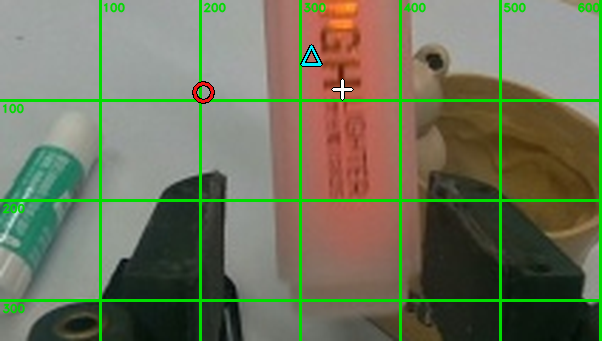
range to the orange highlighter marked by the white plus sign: 10.2 cm
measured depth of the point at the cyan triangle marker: 10.1 cm
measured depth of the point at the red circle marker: 33.8 cm
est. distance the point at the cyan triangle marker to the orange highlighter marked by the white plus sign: 0.8 cm
